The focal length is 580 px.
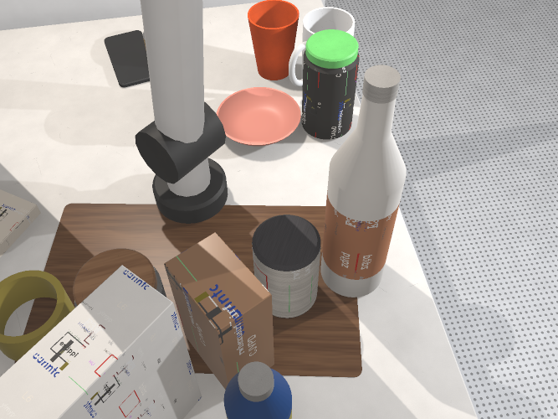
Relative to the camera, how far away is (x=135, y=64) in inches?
38.52

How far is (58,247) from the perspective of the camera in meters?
0.75

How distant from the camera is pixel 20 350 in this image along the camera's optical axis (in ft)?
2.07

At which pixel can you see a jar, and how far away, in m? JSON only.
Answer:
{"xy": [329, 84], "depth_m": 0.784}

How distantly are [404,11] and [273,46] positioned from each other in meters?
1.52

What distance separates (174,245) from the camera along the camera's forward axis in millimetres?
755

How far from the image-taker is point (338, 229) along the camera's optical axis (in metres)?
0.61

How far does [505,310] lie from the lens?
56.87 inches

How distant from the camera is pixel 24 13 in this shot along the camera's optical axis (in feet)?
3.42

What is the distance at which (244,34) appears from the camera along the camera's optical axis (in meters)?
1.04

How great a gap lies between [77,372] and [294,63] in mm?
576

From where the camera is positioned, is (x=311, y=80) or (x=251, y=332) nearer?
(x=251, y=332)

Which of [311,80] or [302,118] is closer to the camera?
[311,80]

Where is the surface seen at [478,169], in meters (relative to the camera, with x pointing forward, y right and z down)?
(1.734, 0.588, -0.117)

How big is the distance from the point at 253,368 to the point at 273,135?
45.2 centimetres

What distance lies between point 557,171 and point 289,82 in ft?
3.65

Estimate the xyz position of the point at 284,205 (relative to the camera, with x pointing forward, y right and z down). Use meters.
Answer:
(0.795, 0.008, -0.005)

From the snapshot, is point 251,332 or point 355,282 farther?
point 355,282

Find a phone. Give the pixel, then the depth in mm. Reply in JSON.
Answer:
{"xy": [128, 58], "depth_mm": 989}

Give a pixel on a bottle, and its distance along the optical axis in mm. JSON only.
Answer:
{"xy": [258, 395], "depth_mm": 480}
